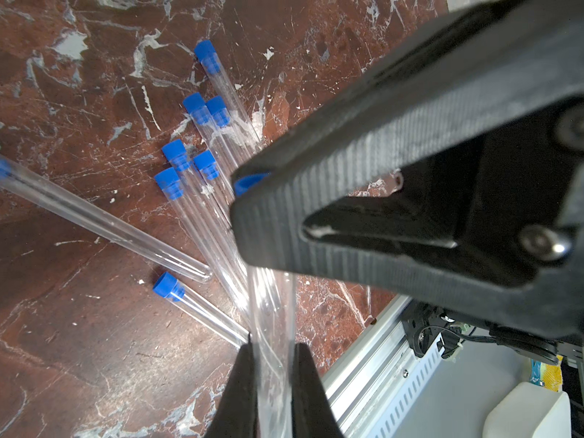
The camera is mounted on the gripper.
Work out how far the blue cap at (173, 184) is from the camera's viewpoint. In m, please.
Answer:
It's 0.177 m away.
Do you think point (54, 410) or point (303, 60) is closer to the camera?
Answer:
Point (54, 410) is the nearer one.
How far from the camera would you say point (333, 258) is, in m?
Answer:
That's 0.055 m.
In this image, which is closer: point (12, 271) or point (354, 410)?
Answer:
Point (12, 271) is closer to the camera.
